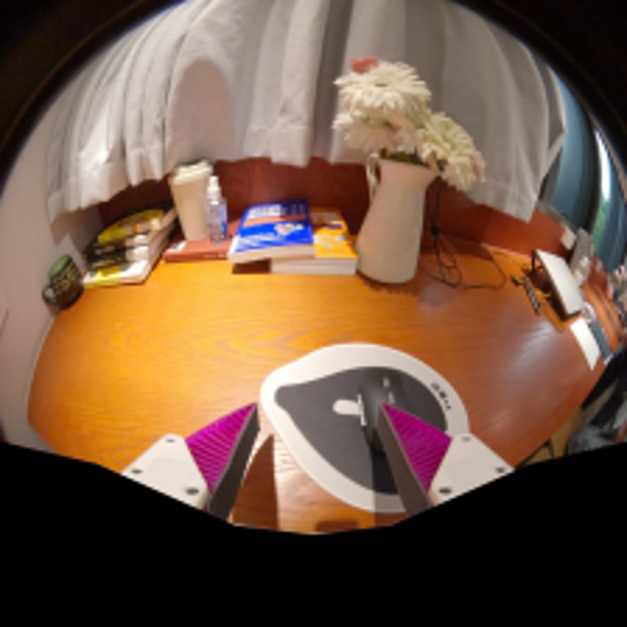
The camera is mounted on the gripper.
Which is nearest the camera out of pixel <270, 404> and pixel <440, 200>?
A: pixel <440, 200>
B: pixel <270, 404>
B
How far back from pixel <348, 331> is pixel <225, 242> along the optical axis?
A: 10 cm
B: 7 cm
A
Estimate the true distance between pixel <270, 404> and pixel <225, 242>.
A: 33 cm
B: 77 cm
C: 51 cm
D: 22 cm
A
What's the depth to pixel <146, 200>?
A: 28 cm
B: 127 cm
C: 77 cm
D: 47 cm
D
Let me know the depth of pixel <261, 272>.
A: 20 cm
B: 9 cm
C: 43 cm
D: 4 cm
C
